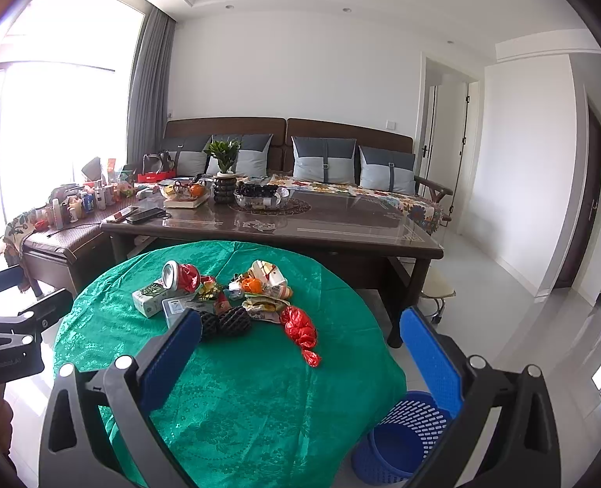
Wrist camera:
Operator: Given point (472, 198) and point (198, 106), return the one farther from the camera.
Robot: point (472, 198)
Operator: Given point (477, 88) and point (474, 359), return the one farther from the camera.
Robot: point (477, 88)
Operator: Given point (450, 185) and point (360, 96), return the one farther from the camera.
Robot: point (450, 185)
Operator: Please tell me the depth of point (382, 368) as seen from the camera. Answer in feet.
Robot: 1 ft
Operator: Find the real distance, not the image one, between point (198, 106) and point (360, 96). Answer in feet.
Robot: 5 ft
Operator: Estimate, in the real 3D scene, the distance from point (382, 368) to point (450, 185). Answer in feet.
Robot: 10 ft
